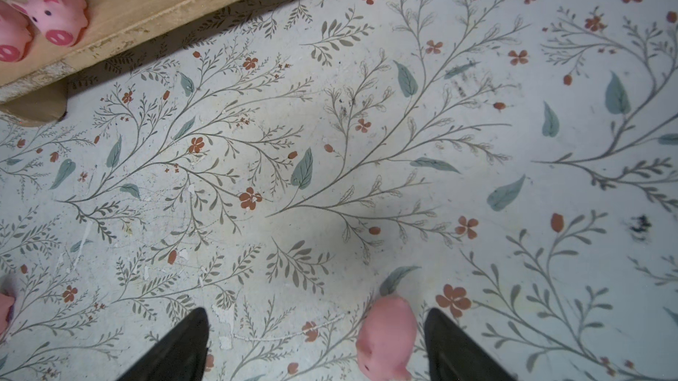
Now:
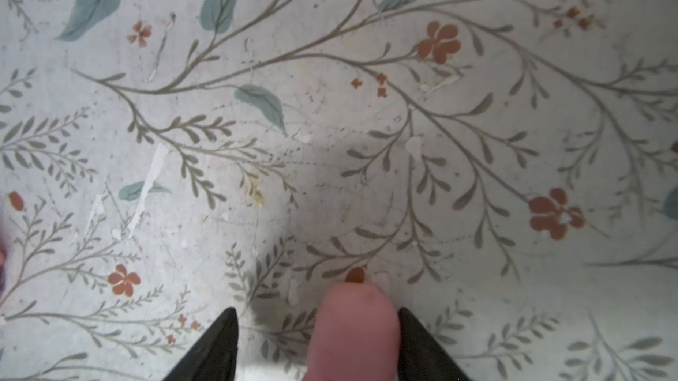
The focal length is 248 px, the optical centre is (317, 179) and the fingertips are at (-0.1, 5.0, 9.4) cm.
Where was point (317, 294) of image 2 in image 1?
[156, 270]
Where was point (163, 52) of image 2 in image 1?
[91, 181]
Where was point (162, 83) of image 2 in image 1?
[90, 194]
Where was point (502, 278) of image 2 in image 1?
[233, 234]
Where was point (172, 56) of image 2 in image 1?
[95, 182]
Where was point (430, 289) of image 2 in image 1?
[205, 250]
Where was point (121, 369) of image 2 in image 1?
[65, 344]
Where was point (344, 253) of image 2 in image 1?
[167, 246]
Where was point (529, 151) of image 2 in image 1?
[235, 175]
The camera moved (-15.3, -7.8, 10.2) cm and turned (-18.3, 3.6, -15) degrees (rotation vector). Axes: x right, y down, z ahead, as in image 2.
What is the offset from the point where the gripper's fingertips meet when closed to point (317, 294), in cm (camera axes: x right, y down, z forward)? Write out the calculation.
Same point in image 1: (156, 270)
Lens distortion: small
Corrected for the turn = (156, 270) rotated by (18.3, -3.6, 15) degrees = (131, 144)
Shift in x = 131 - 317 = -186 px
Pixels from centre = 131 - 317 = -186 px
Depth = (focal length * move right - pixels from centre * move ahead) / shift = (248 * (-15.3) - (-186) * 10.2) / (-186) = (-3794.4 - (-1897.2)) / (-186) = -1897.2 / (-186) = 10.2 cm
Right of the camera ~ 0.0 cm
Down from the camera ~ 4.4 cm
From the fingertips = (right, down, depth) - fingertips = (0.0, 4.4, 10.2) - (-0.1, 5.0, 9.4) = (0.1, -0.6, 0.8) cm
Would the fingertips close on that exact spot? maybe
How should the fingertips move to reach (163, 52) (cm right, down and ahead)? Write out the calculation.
Same point in image 1: (91, 181)
Lens distortion: small
Corrected for the turn = (91, 181) rotated by (18.3, -3.6, 15) degrees = (56, 25)
Shift in x = 56 - 163 = -107 px
Pixels from centre = 56 - 317 = -261 px
Depth = (focal length * move right - pixels from centre * move ahead) / shift = (248 * (-15.3) - (-261) * 10.2) / (-107) = (-3794.4 - (-2662.2)) / (-107) = -1132.2 / (-107) = 10.6 cm
Right of the camera ~ -6.6 cm
Down from the camera ~ -5.1 cm
From the fingertips = (right, down, depth) - fingertips = (-6.6, -5.1, 10.6) - (-0.1, 5.0, 9.4) = (-6.5, -10.1, 1.2) cm
Would the fingertips close on that exact spot? no
